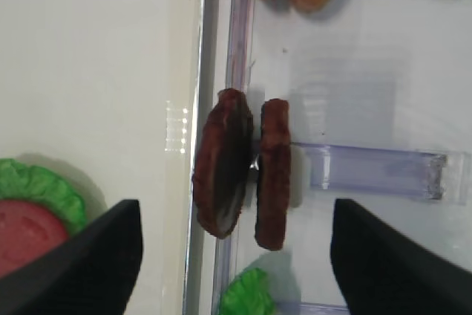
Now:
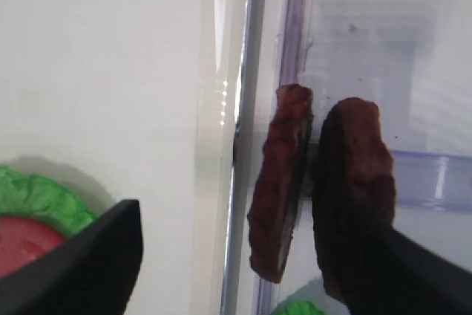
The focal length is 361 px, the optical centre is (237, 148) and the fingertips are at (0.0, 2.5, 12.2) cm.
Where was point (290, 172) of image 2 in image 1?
[219, 145]
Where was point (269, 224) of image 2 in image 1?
[204, 181]
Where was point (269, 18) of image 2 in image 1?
[220, 44]
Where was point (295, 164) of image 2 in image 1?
[225, 141]
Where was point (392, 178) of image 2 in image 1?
[288, 147]
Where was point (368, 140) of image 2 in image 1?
[275, 122]
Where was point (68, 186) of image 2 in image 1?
[60, 174]
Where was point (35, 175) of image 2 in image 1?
[35, 166]
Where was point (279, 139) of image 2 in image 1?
[213, 123]
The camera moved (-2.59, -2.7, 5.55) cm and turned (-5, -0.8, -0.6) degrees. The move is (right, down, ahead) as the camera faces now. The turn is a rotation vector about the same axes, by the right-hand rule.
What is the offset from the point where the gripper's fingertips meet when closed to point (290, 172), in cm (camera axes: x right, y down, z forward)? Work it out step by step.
Same point in image 1: (219, 145)
Lens distortion: small
With the camera's turn undone = (219, 145) rotated by (5, 0.8, 0.6) degrees = (224, 113)
Disparity in x = 224 − 290 = -66 px
Pixels from centre = 224 − 237 = -13 px
Depth = (focal length × move right − pixels from centre × move ahead) ÷ disparity = (361 × (-2.59) − (-13) × 5.55) ÷ (-66) = (-934.99 − (-72.15)) ÷ (-66) = -862.84 ÷ (-66) = 13.1 cm
Right of the camera = (x − centre x) × depth ÷ focal length = (290 − 237) × 13.1 ÷ 361 = 1.9 cm
Down from the camera = (y − centre y) × depth ÷ focal length = (172 − 148) × 13.1 ÷ 361 = 0.9 cm
From the fingertips = (right, down, depth) − fingertips = (1.9, 0.9, 13.1) − (0.0, 2.5, 12.2) = (1.9, -1.6, 0.9) cm
If I closed now, would that point be between the fingertips? maybe
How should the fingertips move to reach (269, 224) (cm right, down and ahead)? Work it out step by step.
Same point in image 1: (204, 181)
Lens distortion: small
With the camera's turn undone = (204, 181) rotated by (5, 0.8, 0.6) degrees = (209, 149)
Disparity in y = 149 − 224 = -75 px
Pixels from centre = 149 − 148 = 1 px
Depth = (focal length × move down − pixels from centre × move ahead) ÷ disparity = (361 × (-2.7) − 1 × 5.55) ÷ (-75) = (-974.7 − 5.55) ÷ (-75) = -980.25 ÷ (-75) = 13.1 cm
Right of the camera = (x − centre x) × depth ÷ focal length = (269 − 237) × 13.1 ÷ 361 = 1.2 cm
Down from the camera = (y − centre y) × depth ÷ focal length = (224 − 148) × 13.1 ÷ 361 = 2.8 cm
From the fingertips = (right, down, depth) − fingertips = (1.2, 2.8, 13.1) − (0.0, 2.5, 12.2) = (1.2, 0.3, 0.9) cm
If I closed now, would that point be between the fingertips? maybe
